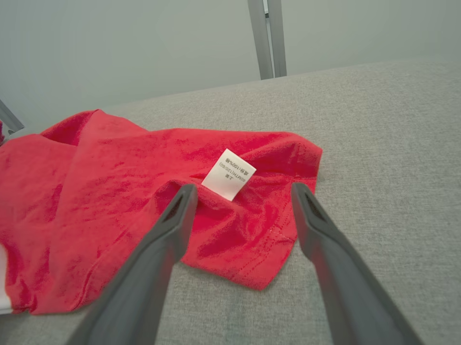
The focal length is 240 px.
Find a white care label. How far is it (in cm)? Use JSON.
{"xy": [232, 171], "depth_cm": 16.5}
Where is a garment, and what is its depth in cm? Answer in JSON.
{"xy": [65, 198], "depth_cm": 18.6}
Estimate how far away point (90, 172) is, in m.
0.196
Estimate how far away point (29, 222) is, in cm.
19.9
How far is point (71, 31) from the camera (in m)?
0.644
